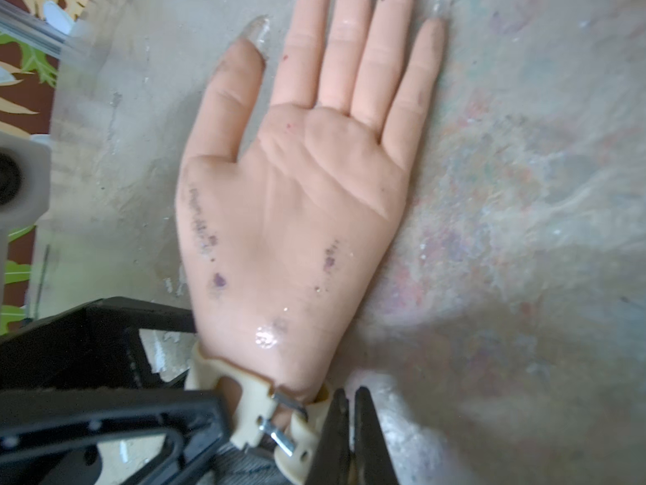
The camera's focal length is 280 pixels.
Now find how far the buckle located at (284, 401) is from the watch located at (253, 402).
Answer: 10 mm.
The watch located at (253, 402) — depth?
Answer: 93 mm.
distance from point (504, 259) to point (348, 185)?
Answer: 58 mm.
How far apart are point (500, 134) and point (165, 179) in real space, point to point?
Answer: 251 mm.
How much more depth does point (165, 179) have than point (348, 185)?
Answer: 150 mm.
does point (500, 134) sit further than 71 mm away from the lens
(Y/N)
Answer: Y.
If I'm looking through this camera, how far away is the buckle located at (284, 401)?
Answer: 94 mm.
